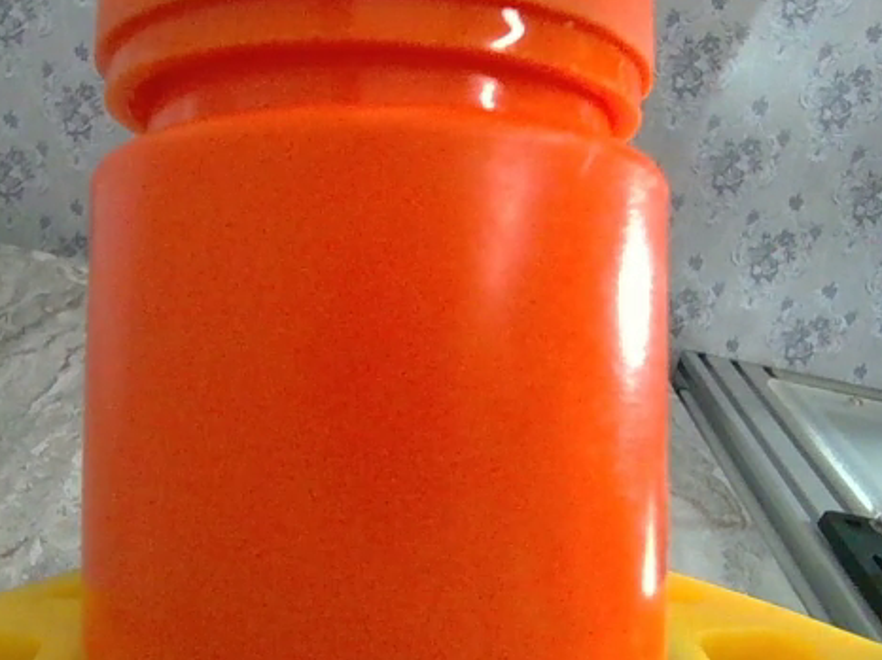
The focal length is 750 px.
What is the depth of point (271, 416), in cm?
4.8
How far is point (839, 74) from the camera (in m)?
0.547
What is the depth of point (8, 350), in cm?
44.9
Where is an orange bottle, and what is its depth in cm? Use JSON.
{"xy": [377, 396], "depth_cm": 4.8}
